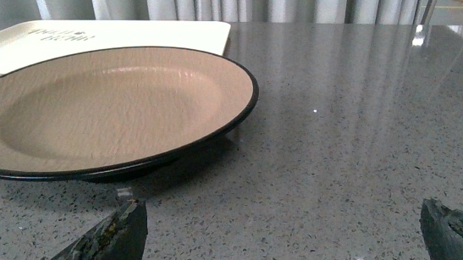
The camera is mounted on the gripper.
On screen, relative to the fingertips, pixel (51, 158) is higher.
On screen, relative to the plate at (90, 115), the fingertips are lower.
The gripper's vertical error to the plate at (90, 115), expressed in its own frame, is 0.06 metres down.
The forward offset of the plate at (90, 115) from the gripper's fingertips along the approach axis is 0.18 metres.
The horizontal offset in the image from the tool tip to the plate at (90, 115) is 0.15 metres to the left.
